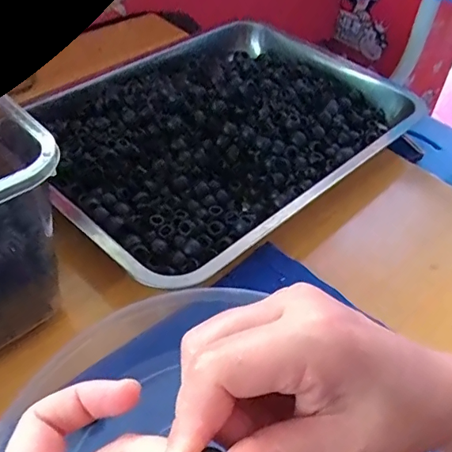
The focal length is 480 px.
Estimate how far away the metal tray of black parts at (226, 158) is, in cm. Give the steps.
Edges: (64, 215), (391, 81)
Real size ≈ 34.5 cm
Apparent size = sqrt((391 - 64)^2 + (215 - 81)^2) = 353 px
Distance = focal length * real size / apparent size = 480 * 34.5 / 353 = 46.9 cm
